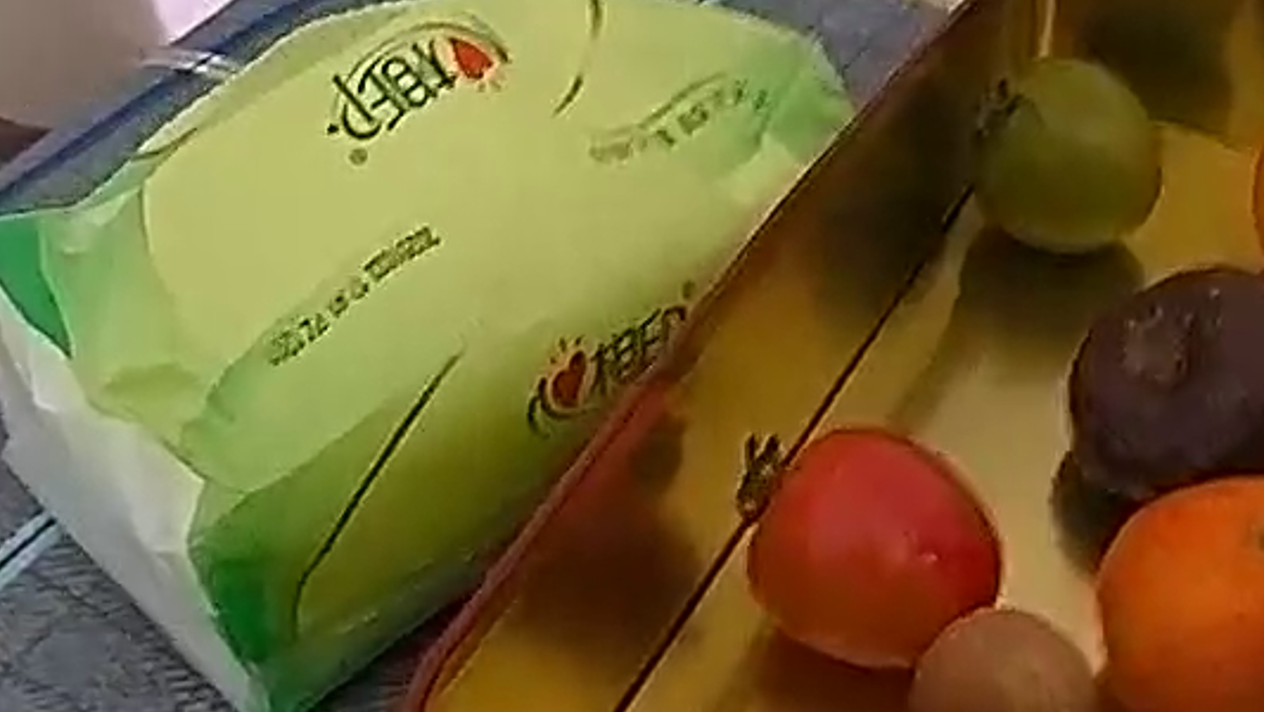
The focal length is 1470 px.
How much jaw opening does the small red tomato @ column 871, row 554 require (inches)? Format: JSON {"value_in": 1.3}
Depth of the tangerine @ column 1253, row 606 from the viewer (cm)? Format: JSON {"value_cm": 17.2}
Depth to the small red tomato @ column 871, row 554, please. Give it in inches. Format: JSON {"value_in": 7.4}
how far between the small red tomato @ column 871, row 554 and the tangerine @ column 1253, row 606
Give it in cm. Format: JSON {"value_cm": 4.9}
